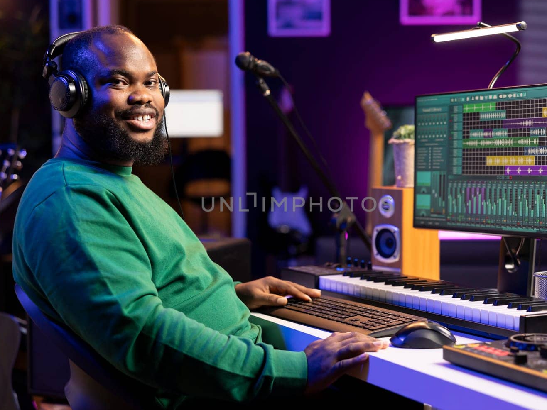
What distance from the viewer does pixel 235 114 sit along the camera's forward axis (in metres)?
5.09

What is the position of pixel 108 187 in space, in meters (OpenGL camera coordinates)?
(-0.32, 0.03, -1.30)

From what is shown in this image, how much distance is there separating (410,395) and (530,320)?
29 cm

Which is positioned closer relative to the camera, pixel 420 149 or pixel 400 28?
pixel 420 149

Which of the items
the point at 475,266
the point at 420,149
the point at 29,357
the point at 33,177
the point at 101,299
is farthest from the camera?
the point at 475,266

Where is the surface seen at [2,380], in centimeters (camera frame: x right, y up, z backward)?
(-106, -69, -266)

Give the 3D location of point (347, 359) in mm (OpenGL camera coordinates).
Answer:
(135, -282, -1221)

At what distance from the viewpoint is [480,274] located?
3.10 m

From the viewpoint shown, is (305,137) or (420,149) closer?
(420,149)

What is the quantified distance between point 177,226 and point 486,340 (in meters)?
0.72

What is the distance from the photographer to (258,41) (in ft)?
16.4

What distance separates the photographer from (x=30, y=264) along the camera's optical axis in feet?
3.91

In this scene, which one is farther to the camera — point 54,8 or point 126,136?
point 54,8

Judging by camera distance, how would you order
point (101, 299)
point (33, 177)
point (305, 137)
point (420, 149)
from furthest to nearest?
point (305, 137), point (420, 149), point (33, 177), point (101, 299)

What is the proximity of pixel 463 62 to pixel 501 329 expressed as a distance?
4072 mm

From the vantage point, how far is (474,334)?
1.35 metres

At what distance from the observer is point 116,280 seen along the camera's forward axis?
1137mm

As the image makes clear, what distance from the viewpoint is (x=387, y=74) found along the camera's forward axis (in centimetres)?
502

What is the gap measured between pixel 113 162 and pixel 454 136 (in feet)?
2.92

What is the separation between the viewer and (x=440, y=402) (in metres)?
1.04

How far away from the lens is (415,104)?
1.90 meters

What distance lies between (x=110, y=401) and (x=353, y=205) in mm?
3992

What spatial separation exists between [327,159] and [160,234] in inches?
150
